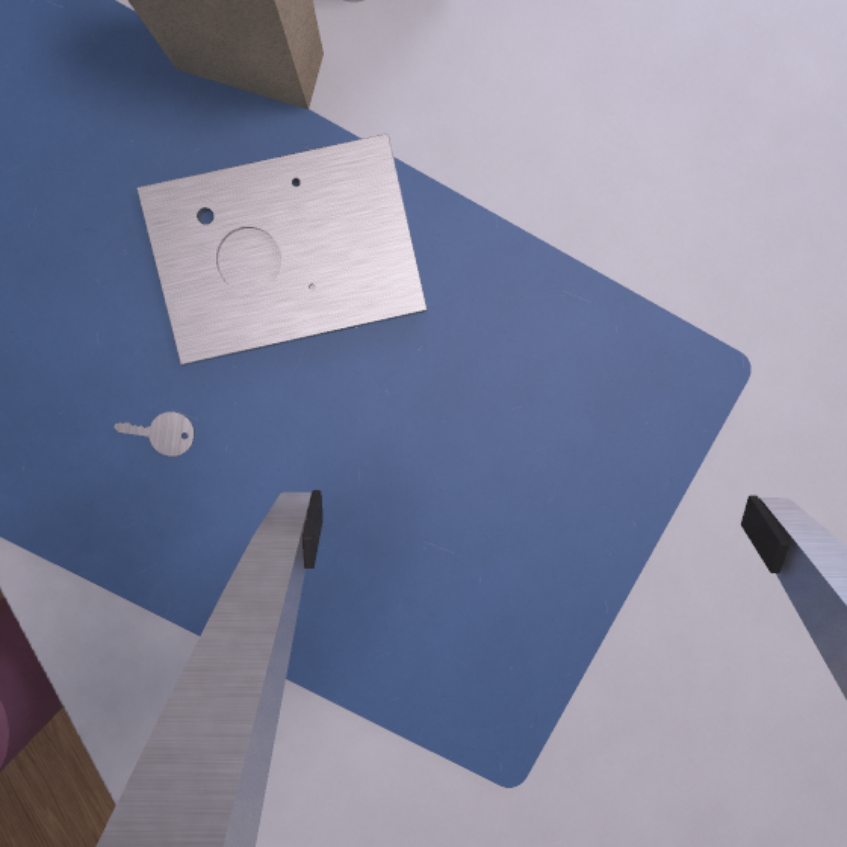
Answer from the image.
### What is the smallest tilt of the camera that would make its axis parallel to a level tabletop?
85°

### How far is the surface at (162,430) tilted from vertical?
90°

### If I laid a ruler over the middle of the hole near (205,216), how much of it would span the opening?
1cm

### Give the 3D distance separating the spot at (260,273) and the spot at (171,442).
11cm

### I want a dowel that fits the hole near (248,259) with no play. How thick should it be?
4cm

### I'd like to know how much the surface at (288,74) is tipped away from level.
90°

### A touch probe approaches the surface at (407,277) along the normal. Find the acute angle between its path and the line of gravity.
0°

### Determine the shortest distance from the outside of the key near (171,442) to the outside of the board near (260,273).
3cm

